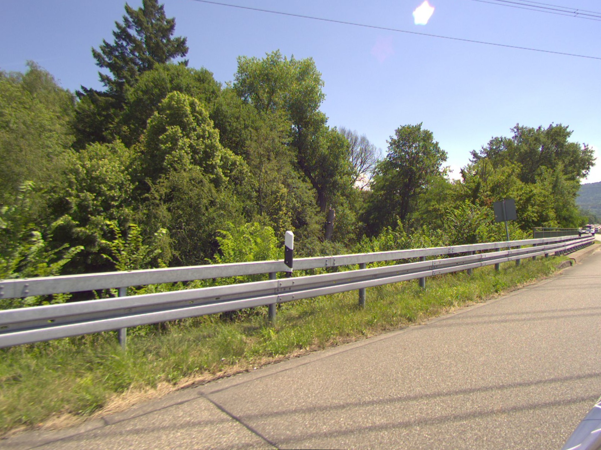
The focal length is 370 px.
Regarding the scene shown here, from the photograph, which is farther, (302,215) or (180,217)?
(302,215)

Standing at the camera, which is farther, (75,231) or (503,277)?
(75,231)

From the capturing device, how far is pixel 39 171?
23701 mm

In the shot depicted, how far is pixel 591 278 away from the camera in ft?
34.5

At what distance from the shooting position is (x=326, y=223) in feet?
165

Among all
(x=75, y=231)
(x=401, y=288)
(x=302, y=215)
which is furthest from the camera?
(x=302, y=215)

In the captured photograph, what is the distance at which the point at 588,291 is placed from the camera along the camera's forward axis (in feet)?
27.8

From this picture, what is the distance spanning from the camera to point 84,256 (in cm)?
2479

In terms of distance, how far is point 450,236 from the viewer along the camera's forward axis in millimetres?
15806

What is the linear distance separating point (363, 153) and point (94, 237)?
55057mm

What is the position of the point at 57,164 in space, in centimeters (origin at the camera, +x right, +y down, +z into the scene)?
(-1503, -358, 2334)

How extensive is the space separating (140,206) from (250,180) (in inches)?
414

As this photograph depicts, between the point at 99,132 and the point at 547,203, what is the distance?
43.5 m

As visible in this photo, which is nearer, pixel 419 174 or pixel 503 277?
pixel 503 277

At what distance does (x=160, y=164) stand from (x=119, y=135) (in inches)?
396

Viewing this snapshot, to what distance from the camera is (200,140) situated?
86.6 feet

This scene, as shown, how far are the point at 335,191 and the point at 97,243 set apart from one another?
33076 mm

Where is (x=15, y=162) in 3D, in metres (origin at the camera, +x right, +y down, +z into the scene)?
(-16.89, -3.55, 22.42)

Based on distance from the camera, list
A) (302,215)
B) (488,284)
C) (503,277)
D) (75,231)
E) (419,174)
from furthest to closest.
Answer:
(419,174) > (302,215) > (75,231) > (503,277) > (488,284)

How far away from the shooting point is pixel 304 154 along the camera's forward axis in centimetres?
5065

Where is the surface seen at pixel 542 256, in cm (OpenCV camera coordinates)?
(967, 122, 1474)

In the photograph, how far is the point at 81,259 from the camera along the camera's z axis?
72.2ft

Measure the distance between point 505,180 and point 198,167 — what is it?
92.8 ft
